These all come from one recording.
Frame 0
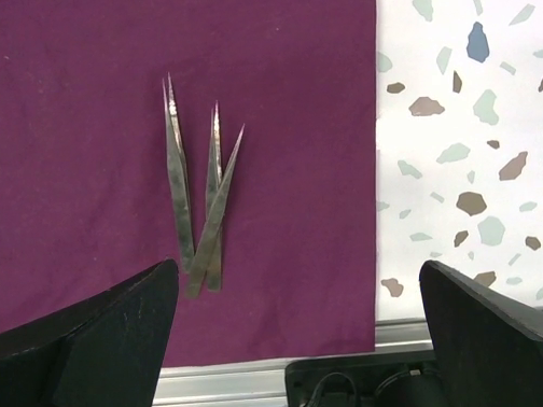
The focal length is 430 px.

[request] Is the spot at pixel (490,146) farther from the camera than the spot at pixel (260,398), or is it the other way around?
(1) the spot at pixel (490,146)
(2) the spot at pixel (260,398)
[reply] (2) the spot at pixel (260,398)
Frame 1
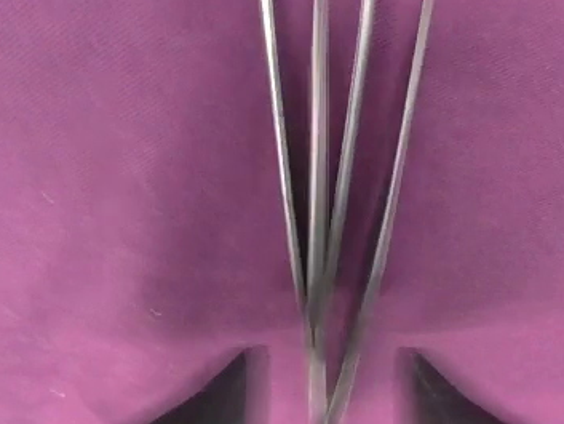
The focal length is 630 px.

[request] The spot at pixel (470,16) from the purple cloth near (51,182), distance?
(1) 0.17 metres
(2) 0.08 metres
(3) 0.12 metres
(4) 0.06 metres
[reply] (2) 0.08 metres
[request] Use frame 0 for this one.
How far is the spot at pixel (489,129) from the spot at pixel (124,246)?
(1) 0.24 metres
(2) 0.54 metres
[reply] (1) 0.24 metres
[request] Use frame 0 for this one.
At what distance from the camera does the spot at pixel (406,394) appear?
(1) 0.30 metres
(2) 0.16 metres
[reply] (1) 0.30 metres
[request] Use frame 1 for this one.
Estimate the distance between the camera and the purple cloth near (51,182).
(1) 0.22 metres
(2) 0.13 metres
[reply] (2) 0.13 metres
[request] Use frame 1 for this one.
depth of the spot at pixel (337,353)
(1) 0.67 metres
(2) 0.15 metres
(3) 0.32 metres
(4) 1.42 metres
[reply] (2) 0.15 metres
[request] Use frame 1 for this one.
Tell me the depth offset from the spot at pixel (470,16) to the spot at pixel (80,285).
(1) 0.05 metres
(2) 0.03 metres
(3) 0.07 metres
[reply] (1) 0.05 metres
